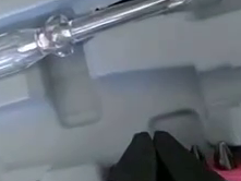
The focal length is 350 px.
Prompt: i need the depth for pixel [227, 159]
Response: 0.112 m

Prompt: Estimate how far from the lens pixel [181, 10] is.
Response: 0.120 m

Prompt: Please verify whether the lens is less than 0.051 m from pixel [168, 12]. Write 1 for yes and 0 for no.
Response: 0

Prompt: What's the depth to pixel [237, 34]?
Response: 0.115 m

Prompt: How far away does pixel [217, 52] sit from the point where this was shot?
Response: 0.117 m

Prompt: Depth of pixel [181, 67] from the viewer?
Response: 0.120 m

